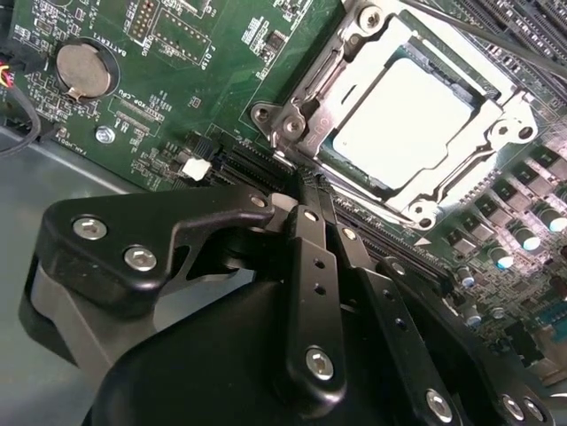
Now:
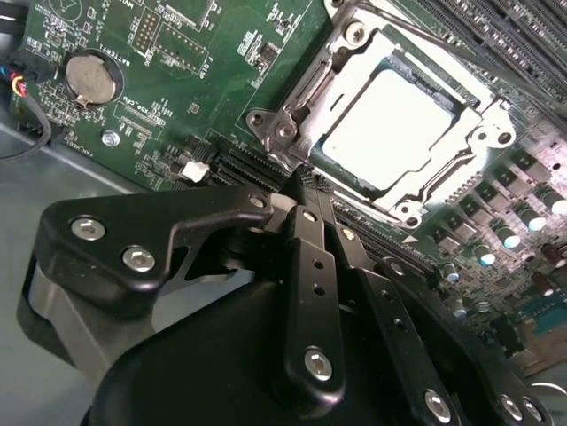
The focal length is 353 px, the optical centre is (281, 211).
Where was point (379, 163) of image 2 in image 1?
[393, 160]
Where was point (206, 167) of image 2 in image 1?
[208, 164]
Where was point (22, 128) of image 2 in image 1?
[9, 123]
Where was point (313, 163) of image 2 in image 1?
[321, 161]
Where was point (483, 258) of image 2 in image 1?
[500, 261]
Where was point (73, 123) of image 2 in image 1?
[64, 119]
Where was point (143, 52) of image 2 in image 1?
[141, 41]
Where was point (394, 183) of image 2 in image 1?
[408, 181]
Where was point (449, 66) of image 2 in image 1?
[469, 54]
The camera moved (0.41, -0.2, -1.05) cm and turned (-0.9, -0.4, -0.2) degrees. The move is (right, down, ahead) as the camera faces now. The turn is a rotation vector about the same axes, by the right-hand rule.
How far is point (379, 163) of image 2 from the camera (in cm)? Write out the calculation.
Same point in image 1: (393, 160)
Lens distortion: small
Corrected for the turn = (393, 160) rotated by (0.9, 0.4, 0.2) degrees = (396, 155)
Shift in x = 396 - 379 = 17 px
Pixels from centre = 396 - 281 = 115 px
Depth = (focal length × move right - pixels from centre × move ahead) / shift = (353 × 0.41 - 115 × (-1.05)) / 17 = (144.73 - (-120.75)) / 17 = 265.48 / 17 = 15.6 cm
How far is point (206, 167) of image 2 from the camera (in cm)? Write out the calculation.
Same point in image 1: (208, 164)
Lens distortion: small
Corrected for the turn = (208, 164) rotated by (0.9, 0.4, 0.2) degrees = (211, 158)
Shift in y = 158 - 167 = -9 px, too small to triangulate
Depth ≈ 15.4 cm
